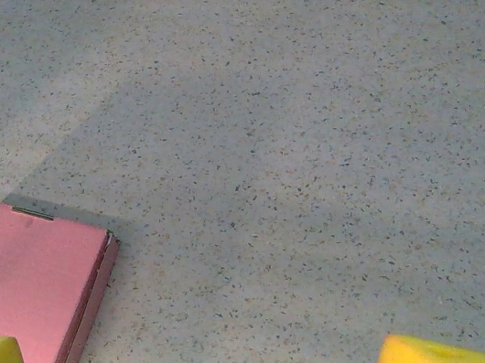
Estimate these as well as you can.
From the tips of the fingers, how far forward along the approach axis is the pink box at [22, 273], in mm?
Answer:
Roughly 141 millimeters ahead of the tips.
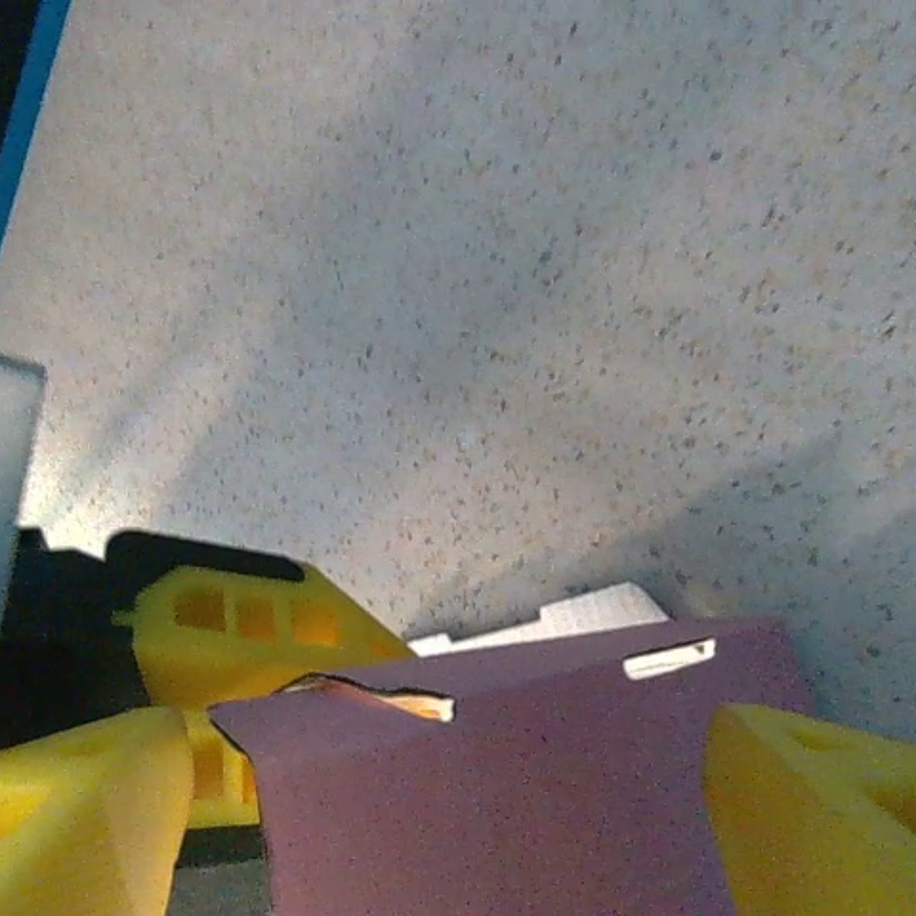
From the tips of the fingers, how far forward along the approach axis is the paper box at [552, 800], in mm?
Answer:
Roughly 14 millimeters ahead of the tips.
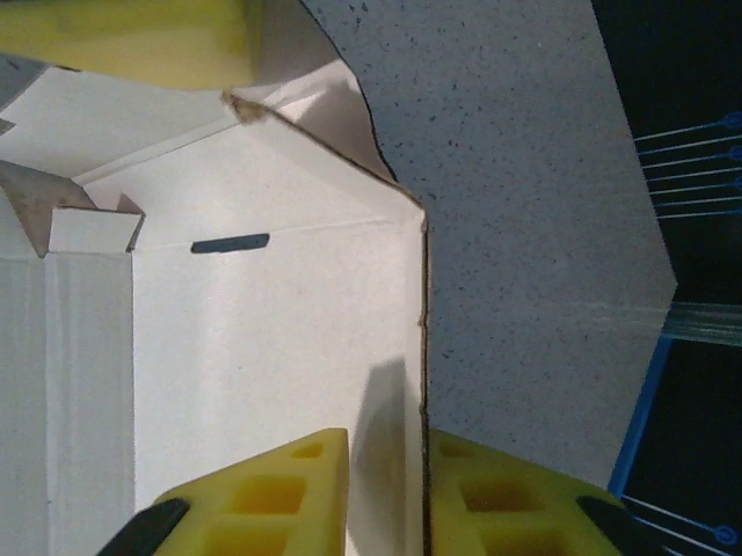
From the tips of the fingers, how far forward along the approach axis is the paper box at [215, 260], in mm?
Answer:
Roughly 62 millimeters ahead of the tips.
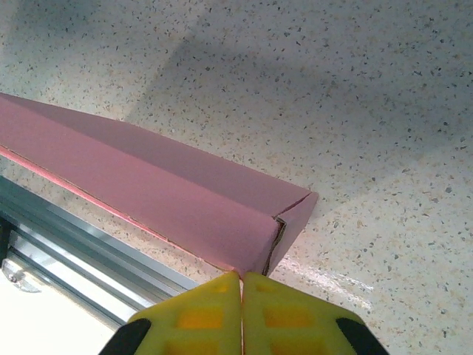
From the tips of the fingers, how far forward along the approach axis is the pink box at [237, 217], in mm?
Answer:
Roughly 22 millimeters ahead of the tips.
